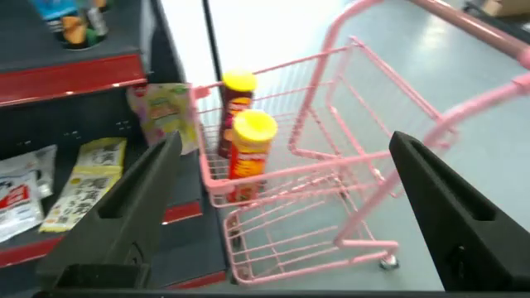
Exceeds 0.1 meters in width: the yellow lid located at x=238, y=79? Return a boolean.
false
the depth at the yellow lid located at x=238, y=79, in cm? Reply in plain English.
The distance between the lens and the yellow lid located at x=238, y=79 is 52.5 centimeters.
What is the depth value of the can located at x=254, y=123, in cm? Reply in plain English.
Measured from the camera, the can located at x=254, y=123 is 43.3 centimeters away.
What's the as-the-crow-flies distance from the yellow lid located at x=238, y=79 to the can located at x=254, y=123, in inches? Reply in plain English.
Taking depth into account, the yellow lid located at x=238, y=79 and the can located at x=254, y=123 are 5.4 inches apart.
